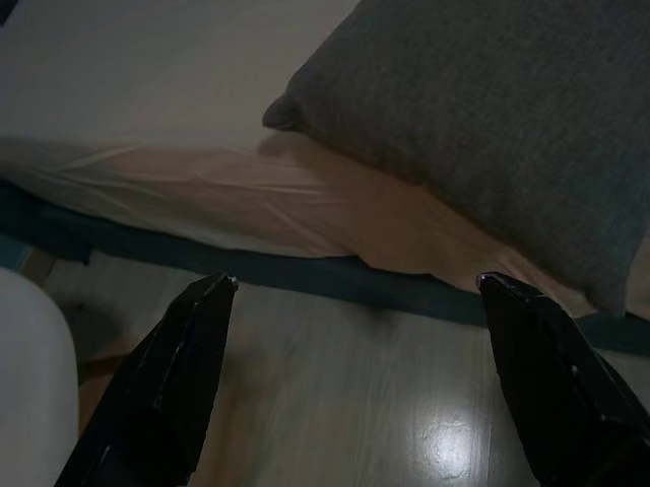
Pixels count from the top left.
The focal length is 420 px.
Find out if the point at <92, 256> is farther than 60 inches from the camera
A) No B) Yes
A) No
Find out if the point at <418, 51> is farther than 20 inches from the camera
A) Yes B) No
B) No
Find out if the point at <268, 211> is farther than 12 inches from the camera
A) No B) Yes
B) Yes
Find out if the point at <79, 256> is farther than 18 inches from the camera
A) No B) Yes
B) Yes
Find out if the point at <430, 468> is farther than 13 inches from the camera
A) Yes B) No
A) Yes
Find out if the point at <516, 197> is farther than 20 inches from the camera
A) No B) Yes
A) No
